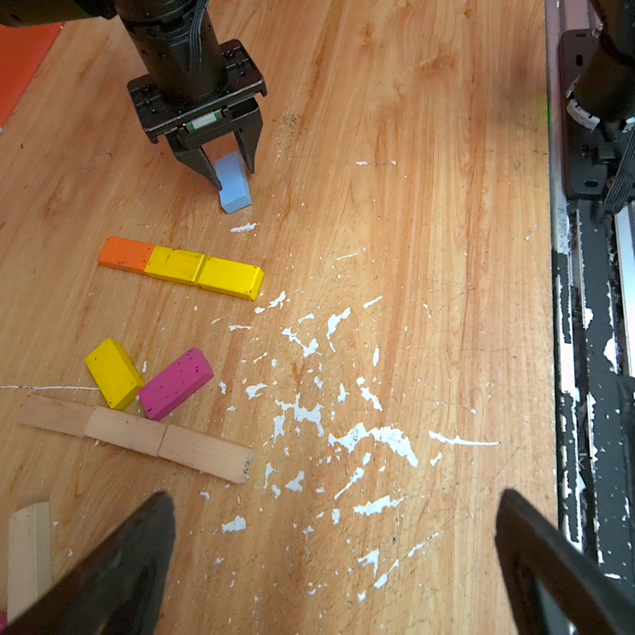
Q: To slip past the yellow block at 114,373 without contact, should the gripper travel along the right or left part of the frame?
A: Right.
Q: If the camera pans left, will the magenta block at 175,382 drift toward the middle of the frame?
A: Yes.
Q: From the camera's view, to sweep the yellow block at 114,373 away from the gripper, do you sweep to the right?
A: No.
